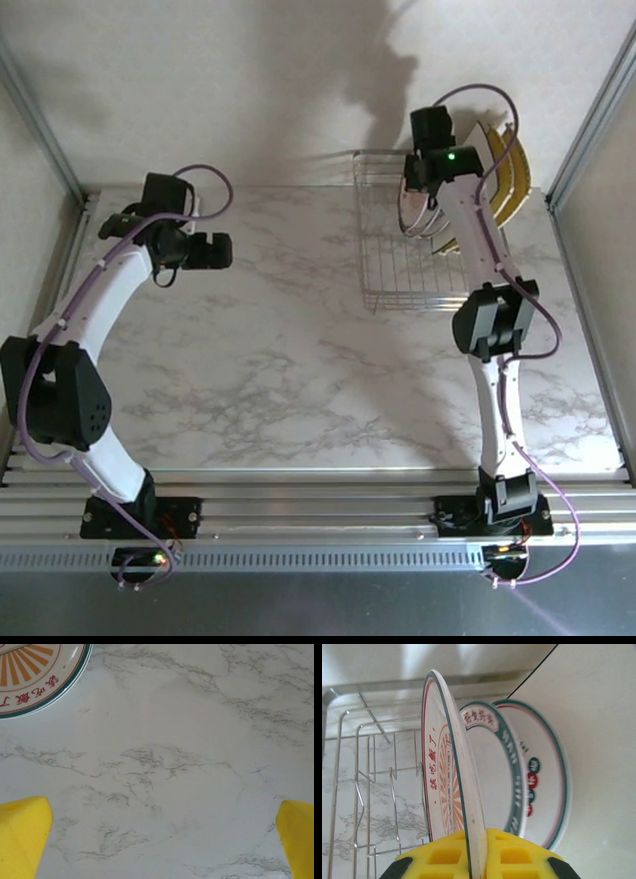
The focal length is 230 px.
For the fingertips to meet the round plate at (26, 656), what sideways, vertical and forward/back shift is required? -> Left by 15.6 cm, up by 3.3 cm, forward by 19.0 cm
